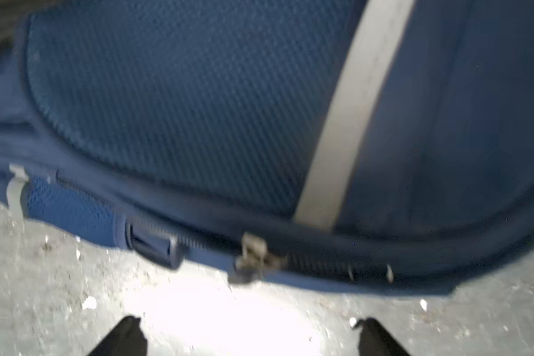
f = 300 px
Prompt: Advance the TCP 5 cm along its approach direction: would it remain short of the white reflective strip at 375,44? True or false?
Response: false

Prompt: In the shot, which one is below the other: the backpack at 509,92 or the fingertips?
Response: the fingertips

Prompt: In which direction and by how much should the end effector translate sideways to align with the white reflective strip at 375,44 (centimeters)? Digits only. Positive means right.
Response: 3.0

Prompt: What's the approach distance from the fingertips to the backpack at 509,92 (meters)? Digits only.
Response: 0.019

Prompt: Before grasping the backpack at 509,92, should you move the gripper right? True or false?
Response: true

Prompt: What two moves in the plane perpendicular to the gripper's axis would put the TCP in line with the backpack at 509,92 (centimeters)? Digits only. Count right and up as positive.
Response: [6.9, 6.6]

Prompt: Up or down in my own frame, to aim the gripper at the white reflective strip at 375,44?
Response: up

